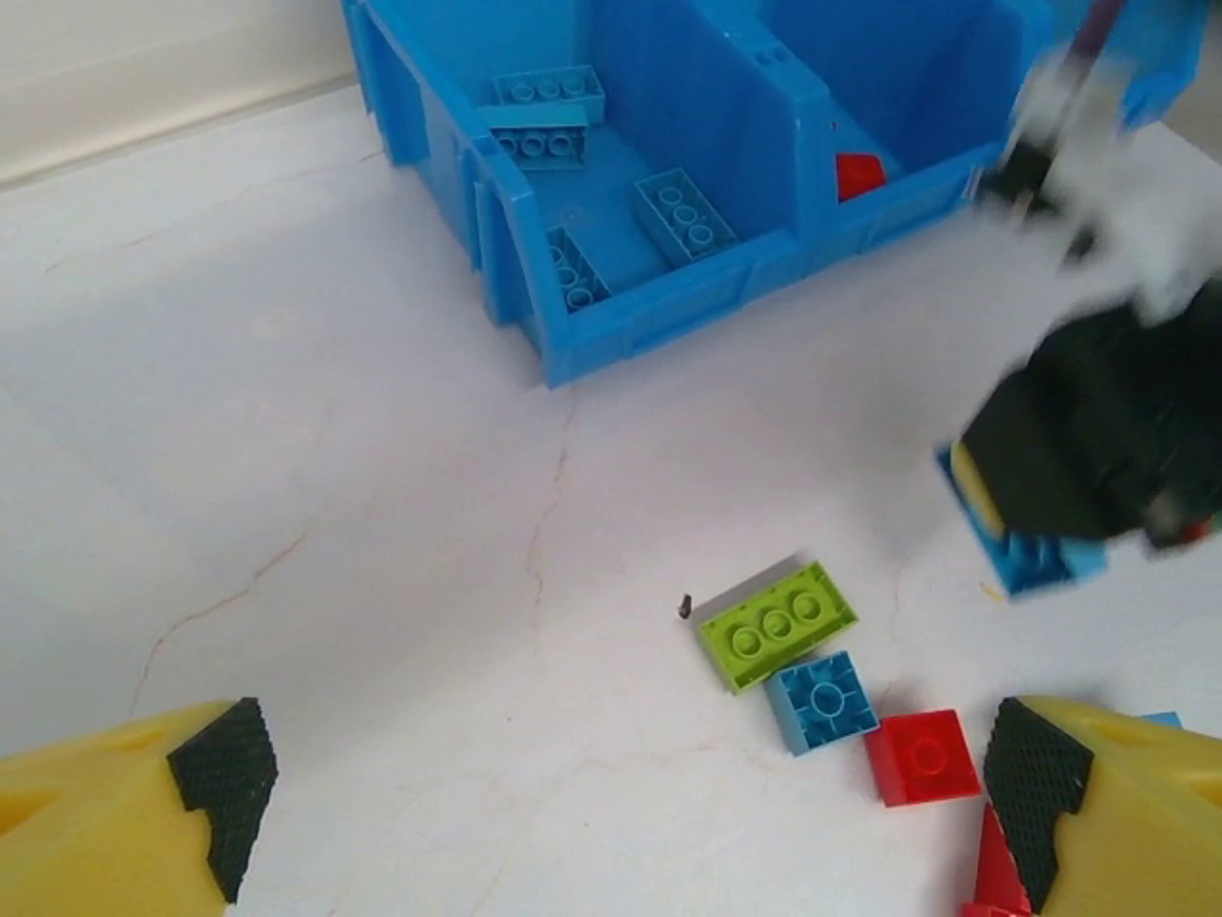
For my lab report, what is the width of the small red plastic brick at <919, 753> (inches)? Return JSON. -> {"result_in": 1.5}
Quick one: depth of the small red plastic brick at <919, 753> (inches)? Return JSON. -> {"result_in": 11.4}
